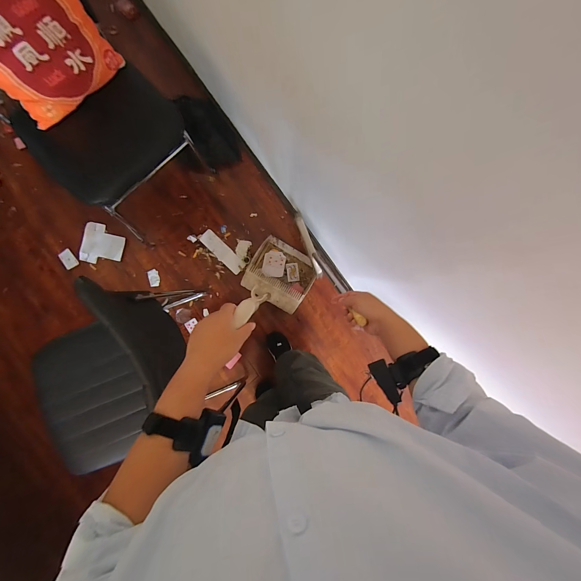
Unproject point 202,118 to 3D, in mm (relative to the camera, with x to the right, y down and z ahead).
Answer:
(-378, -739, 1171)

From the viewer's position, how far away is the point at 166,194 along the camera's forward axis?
1.203 meters

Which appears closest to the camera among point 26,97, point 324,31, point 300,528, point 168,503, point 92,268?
point 300,528

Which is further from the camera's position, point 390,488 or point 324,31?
point 324,31

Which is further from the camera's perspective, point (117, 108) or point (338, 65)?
point (117, 108)

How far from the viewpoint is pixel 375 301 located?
1.613 feet

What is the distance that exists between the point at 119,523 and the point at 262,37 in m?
1.018

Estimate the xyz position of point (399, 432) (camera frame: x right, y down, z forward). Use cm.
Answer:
(10.4, 13.6, 26.2)

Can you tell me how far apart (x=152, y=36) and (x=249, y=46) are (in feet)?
2.890

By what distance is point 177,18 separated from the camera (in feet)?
3.421

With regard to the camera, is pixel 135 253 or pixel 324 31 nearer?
pixel 324 31

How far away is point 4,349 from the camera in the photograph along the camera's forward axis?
1.127 m

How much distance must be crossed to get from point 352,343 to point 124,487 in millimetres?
1064

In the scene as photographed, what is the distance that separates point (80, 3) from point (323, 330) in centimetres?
128.8

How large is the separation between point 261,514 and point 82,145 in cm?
107.9

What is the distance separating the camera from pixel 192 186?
1217mm

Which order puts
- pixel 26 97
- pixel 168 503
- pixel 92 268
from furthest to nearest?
pixel 92 268, pixel 26 97, pixel 168 503

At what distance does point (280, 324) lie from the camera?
4.079 feet

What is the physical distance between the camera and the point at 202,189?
1.225m

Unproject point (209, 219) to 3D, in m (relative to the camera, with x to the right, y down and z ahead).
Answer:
(-0.370, -0.324, 1.242)

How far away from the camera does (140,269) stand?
1197 mm

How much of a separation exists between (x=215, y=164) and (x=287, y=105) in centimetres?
57.4

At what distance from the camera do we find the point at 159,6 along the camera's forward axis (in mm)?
1100
